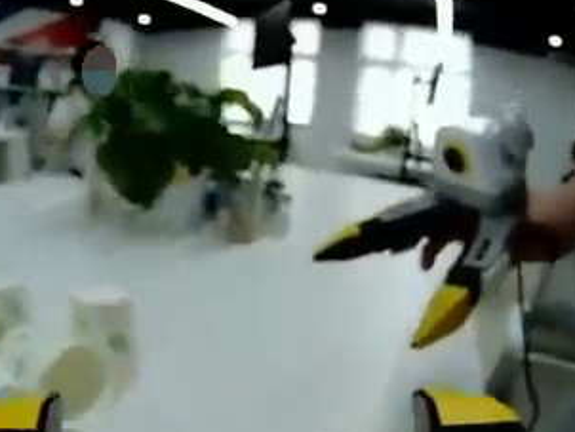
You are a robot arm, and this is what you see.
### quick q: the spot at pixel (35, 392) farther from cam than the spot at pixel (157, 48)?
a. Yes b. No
b

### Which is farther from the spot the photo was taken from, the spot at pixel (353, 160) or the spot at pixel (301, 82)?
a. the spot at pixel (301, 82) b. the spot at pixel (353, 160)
a

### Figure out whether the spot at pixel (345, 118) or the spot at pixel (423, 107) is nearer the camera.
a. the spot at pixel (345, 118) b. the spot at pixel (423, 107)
b

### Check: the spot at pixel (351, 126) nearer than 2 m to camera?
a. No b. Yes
a

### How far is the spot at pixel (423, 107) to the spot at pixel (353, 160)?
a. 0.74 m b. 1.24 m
a

